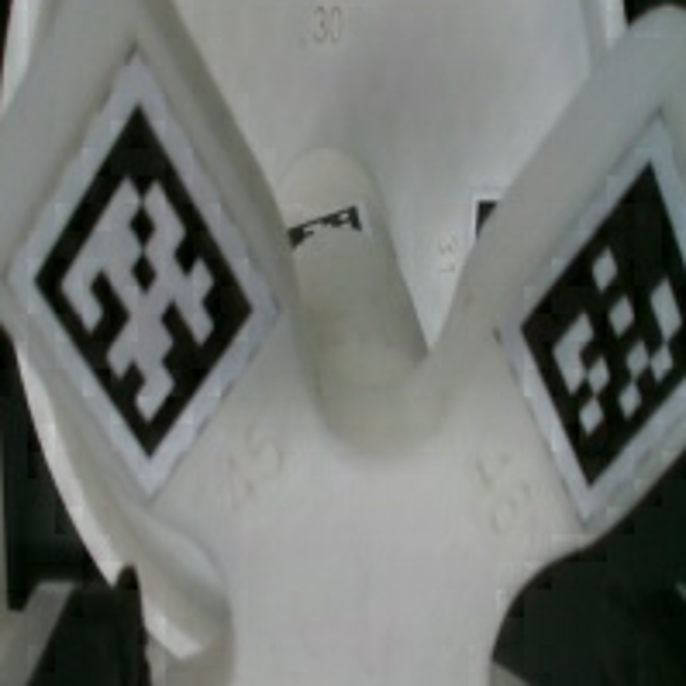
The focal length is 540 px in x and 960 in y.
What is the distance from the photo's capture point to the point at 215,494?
7.8 centimetres

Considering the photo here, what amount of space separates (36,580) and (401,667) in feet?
0.606

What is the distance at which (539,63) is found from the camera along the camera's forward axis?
0.589ft

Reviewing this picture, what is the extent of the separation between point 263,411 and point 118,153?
0.026 metres

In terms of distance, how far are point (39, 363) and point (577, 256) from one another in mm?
71

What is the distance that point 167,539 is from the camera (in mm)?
210

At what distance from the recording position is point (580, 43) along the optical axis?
0.176m

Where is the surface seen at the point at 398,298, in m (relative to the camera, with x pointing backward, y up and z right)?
(-0.117, 0.005, 0.012)

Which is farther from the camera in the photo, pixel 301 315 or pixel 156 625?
pixel 156 625

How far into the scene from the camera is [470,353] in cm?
7.6

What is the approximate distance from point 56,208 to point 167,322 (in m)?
0.015

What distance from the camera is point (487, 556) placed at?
83 mm

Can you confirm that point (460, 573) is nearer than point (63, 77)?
No

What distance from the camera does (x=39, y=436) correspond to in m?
0.184

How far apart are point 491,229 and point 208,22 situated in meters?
0.118

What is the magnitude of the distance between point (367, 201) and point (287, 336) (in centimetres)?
10.1

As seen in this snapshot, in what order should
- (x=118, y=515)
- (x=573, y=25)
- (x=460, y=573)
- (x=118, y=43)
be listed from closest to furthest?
(x=118, y=43) < (x=460, y=573) < (x=573, y=25) < (x=118, y=515)

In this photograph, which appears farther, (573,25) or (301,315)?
(573,25)

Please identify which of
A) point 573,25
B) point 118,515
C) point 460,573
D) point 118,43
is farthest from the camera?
point 118,515

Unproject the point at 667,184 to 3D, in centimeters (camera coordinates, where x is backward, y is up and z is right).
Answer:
(-7.2, 1.2, 4.2)

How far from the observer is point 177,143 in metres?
0.066

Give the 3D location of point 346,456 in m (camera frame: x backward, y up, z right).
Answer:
(-0.078, -0.009, 0.000)

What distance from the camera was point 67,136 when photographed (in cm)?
6.5
